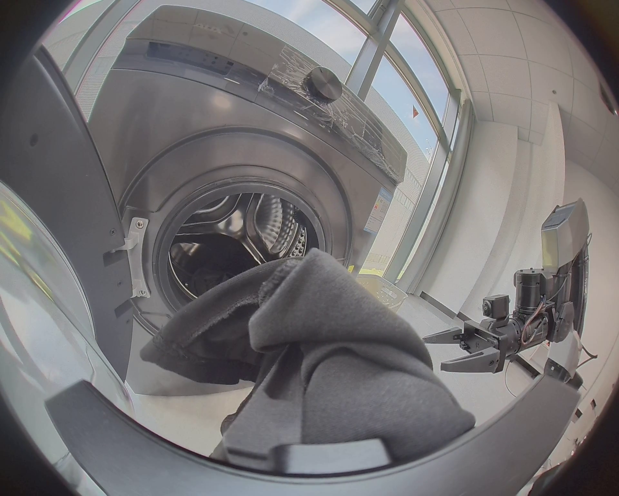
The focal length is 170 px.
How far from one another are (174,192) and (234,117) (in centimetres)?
12.2

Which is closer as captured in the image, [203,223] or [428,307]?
[203,223]

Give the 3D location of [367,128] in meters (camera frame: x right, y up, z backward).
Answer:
(0.110, 0.224, -0.265)

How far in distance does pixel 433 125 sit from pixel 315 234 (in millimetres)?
2134

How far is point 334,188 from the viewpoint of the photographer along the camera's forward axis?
29.6 centimetres

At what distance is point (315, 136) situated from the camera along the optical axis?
23.0 centimetres

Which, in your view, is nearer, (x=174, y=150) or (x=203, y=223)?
(x=174, y=150)

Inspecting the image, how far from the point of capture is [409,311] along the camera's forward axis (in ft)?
4.841

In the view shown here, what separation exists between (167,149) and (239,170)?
0.322 feet

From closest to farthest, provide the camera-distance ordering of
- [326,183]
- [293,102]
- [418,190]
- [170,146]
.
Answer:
[170,146]
[293,102]
[326,183]
[418,190]

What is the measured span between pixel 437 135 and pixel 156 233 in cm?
251.7

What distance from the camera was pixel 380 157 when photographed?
302 mm

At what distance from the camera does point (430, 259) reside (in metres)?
1.927

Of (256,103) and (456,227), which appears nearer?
(256,103)

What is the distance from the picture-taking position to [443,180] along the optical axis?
1765mm

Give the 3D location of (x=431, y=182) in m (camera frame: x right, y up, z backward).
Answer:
(1.502, 0.786, -1.695)

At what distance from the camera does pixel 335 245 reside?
0.367m

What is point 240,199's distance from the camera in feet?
1.579

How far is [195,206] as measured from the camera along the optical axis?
0.195m

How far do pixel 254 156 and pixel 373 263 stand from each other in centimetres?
171.7

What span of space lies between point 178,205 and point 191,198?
0.064ft

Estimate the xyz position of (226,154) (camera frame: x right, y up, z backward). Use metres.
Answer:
(-0.107, 0.121, -0.189)

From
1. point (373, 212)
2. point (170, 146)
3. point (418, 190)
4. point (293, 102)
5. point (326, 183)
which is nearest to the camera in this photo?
point (170, 146)
